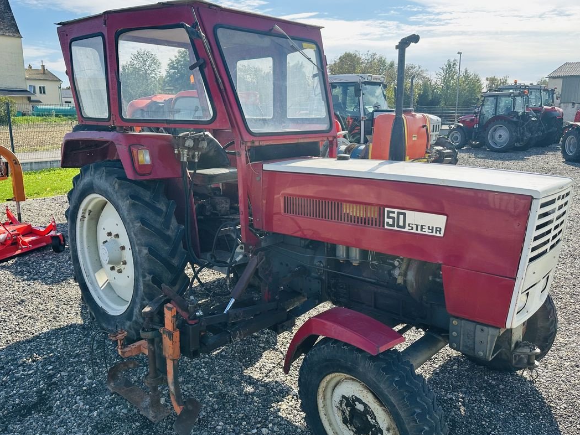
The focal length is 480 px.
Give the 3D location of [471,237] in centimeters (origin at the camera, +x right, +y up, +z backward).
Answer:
(88, -10, -234)

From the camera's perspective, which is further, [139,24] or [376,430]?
[139,24]

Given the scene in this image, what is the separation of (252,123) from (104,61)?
4.33 feet

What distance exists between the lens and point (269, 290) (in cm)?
321

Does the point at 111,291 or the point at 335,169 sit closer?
the point at 335,169

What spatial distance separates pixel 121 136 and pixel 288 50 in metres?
1.34

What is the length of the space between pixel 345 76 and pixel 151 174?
11716 millimetres

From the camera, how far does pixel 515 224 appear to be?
2224mm

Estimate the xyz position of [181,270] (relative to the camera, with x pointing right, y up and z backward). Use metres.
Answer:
(-0.74, -0.36, -3.27)

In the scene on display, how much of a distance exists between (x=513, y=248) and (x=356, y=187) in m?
0.88

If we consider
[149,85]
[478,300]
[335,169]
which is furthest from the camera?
[149,85]

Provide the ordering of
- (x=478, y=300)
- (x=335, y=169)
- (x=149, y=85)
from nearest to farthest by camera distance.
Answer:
(x=478, y=300) → (x=335, y=169) → (x=149, y=85)

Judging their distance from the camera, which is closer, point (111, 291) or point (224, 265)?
point (224, 265)

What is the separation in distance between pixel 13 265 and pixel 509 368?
5.02 metres

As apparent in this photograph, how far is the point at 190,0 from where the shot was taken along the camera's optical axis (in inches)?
112

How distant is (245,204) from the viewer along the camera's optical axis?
3.12 meters

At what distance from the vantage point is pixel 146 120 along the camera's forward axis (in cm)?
344

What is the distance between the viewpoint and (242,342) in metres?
3.81

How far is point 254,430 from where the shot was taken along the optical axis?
2816 millimetres

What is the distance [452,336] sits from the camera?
2.53 meters

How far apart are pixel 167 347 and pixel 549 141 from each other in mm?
19821

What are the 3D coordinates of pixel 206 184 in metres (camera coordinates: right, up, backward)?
(-0.56, 0.22, -3.22)

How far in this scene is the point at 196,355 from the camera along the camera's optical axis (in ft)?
9.37
